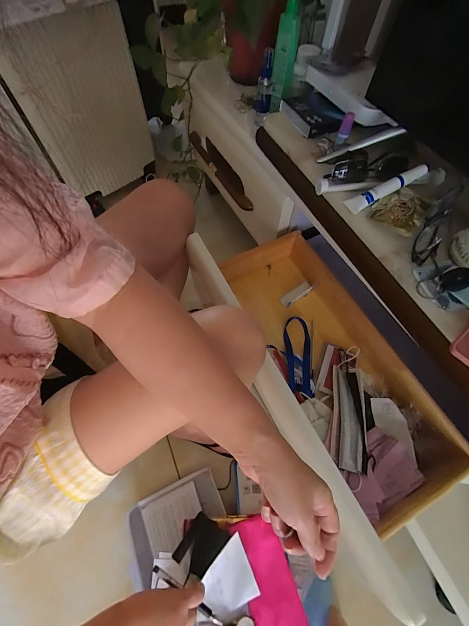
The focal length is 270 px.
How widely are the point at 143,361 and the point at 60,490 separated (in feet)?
0.607

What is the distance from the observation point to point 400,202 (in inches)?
15.95

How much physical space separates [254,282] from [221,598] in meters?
0.625

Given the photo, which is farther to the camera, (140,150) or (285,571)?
(140,150)

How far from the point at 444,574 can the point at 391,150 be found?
30.13 inches

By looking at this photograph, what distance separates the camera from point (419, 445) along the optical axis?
47.5 centimetres

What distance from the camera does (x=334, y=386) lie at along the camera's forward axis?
52.7 centimetres

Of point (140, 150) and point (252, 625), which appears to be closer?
point (252, 625)

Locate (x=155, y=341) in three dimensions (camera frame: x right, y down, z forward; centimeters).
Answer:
(-7.0, 2.5, 23.6)

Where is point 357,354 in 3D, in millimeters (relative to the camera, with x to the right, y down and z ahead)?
(255, 85, 554)

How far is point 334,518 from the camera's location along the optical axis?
0.264 metres

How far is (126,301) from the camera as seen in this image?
9.31 inches

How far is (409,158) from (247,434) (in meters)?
0.489

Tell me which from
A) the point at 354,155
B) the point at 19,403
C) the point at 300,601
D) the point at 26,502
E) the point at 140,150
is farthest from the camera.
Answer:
the point at 140,150

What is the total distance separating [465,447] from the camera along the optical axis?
42.9cm

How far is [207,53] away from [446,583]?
3.827 feet

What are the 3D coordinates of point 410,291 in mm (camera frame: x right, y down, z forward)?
(235, -29, 357)

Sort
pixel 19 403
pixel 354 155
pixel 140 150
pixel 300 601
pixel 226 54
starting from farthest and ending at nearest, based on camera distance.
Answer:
pixel 140 150 > pixel 226 54 > pixel 300 601 > pixel 354 155 > pixel 19 403

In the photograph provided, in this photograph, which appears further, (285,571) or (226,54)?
(226,54)

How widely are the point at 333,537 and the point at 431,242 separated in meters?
0.369

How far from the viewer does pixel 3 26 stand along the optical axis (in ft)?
1.819

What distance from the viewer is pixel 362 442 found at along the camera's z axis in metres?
0.461

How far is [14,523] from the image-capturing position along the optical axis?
0.946 ft
